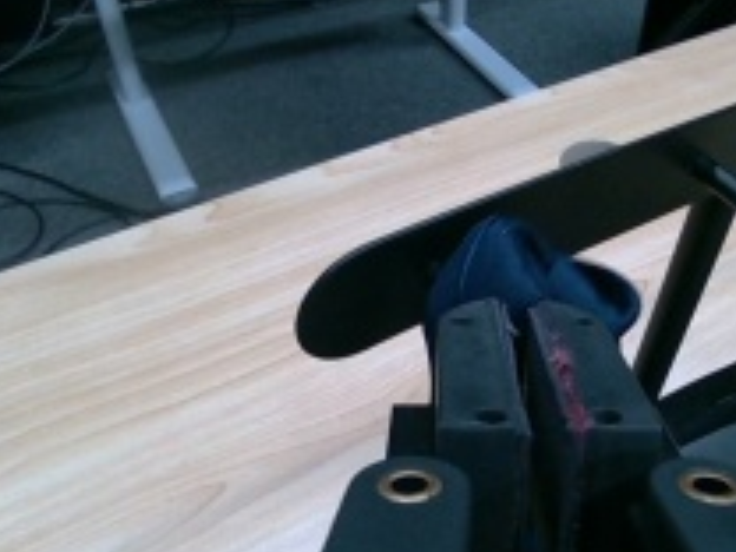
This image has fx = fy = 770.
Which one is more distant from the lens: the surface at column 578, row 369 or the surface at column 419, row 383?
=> surface at column 419, row 383
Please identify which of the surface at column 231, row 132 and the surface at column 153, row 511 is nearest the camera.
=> surface at column 153, row 511
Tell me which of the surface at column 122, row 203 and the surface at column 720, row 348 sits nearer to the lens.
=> surface at column 720, row 348
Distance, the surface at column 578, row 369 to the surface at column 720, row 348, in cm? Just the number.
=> 30.5
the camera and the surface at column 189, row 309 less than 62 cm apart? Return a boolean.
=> true
